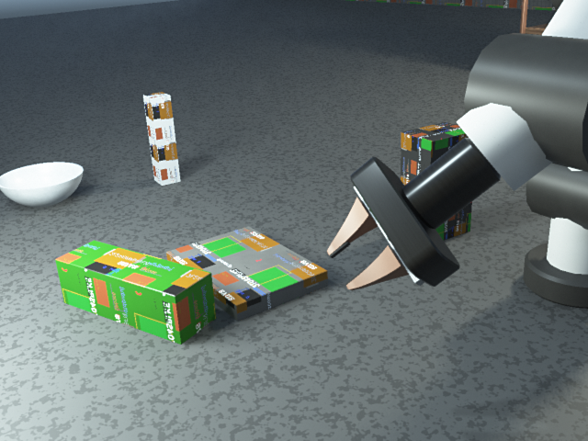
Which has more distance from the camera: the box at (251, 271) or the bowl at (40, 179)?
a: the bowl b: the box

a: the bowl

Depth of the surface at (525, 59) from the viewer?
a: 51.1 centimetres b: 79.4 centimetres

a: 51.1 centimetres

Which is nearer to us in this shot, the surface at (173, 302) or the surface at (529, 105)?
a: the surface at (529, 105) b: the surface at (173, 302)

a: the surface at (529, 105)

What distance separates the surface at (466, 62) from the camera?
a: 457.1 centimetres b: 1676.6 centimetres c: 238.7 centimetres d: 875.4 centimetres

c: 238.7 centimetres

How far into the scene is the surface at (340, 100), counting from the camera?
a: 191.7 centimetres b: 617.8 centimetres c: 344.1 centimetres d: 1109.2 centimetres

a: 191.7 centimetres

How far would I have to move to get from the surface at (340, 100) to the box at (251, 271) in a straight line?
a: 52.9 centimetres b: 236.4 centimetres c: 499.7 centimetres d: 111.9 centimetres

d: 111.9 centimetres

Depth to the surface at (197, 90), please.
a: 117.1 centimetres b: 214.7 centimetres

b: 214.7 centimetres

